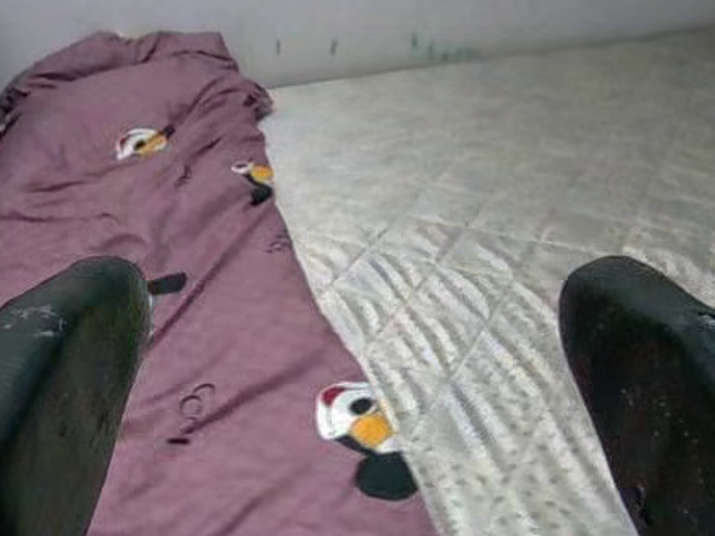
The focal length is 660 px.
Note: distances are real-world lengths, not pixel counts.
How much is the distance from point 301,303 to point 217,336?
97 mm.
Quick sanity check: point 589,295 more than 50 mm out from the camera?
Yes.
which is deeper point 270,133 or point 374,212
Point 270,133.
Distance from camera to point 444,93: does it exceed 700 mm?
Yes.
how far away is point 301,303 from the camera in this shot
705 mm.
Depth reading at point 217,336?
664 mm.
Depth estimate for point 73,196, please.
892 mm.
